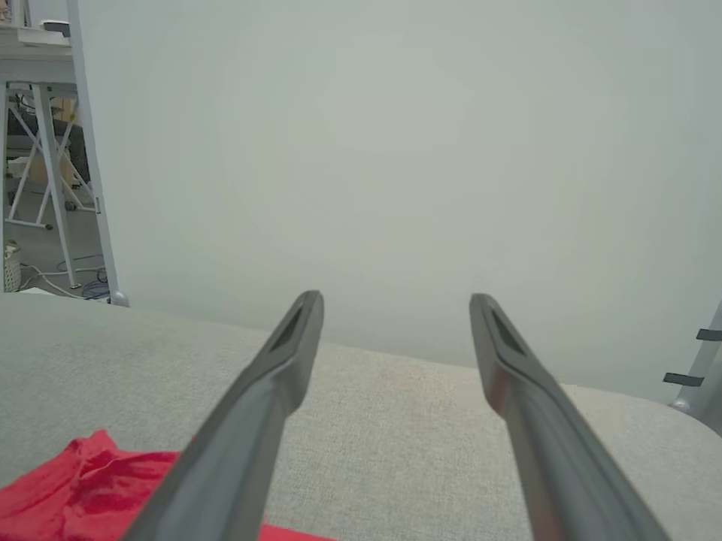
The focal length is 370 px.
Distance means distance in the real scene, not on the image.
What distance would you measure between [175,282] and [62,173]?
2.43 m

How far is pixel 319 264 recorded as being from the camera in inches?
28.50

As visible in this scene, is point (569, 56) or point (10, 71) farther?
point (10, 71)

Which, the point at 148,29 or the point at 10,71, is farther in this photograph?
the point at 10,71

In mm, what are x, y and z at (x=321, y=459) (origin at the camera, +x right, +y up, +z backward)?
(-33, -160, -312)

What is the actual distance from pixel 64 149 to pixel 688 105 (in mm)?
3087

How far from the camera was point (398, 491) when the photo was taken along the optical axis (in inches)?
11.36

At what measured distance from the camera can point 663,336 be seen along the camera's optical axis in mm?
600

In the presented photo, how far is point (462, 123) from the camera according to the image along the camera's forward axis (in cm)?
57.3

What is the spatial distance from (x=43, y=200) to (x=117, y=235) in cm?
215.0

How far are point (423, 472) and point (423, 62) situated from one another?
55.4 cm

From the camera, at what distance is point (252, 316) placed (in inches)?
31.81

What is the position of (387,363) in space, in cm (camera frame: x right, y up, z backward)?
(3.4, -12.0, -47.3)

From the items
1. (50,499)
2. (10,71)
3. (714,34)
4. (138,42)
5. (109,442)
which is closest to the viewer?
(50,499)

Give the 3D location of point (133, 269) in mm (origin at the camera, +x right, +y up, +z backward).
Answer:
(-512, 2, -852)

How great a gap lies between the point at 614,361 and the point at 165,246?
0.92m

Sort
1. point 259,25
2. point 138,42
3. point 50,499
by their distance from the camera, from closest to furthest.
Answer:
point 50,499, point 259,25, point 138,42

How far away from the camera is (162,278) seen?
2.749 feet

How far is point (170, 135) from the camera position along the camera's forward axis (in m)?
0.71

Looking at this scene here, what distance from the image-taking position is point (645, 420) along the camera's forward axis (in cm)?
40.3

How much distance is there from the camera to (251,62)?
2.058 ft

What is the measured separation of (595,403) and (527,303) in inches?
9.35

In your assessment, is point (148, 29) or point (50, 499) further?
point (148, 29)
